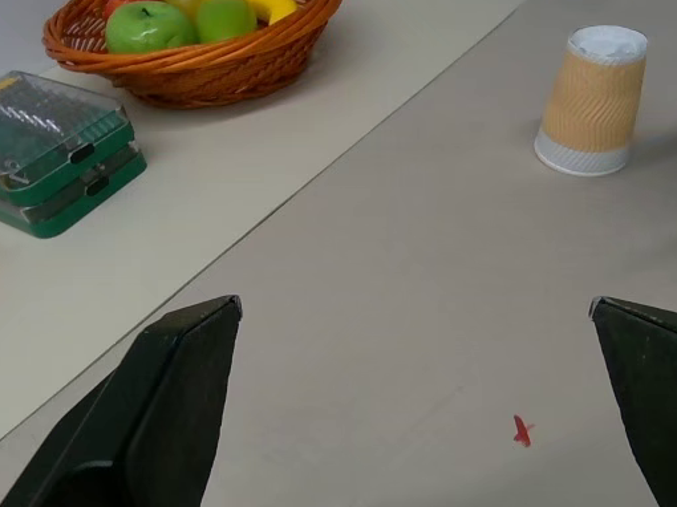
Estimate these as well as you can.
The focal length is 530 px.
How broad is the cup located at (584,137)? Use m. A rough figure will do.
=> Roughly 0.06 meters
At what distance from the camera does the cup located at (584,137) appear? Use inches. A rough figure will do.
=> Roughly 14 inches
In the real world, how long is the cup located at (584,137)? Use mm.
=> Roughly 99 millimeters
